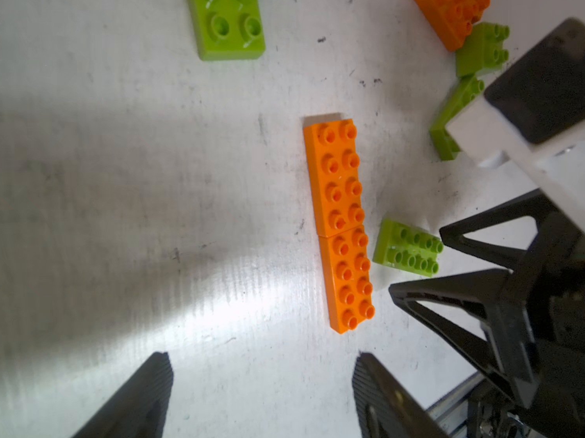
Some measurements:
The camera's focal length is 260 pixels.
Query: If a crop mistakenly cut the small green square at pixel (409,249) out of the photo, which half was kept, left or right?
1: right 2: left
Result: 2
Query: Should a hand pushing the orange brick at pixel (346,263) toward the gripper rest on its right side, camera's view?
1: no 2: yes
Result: 2
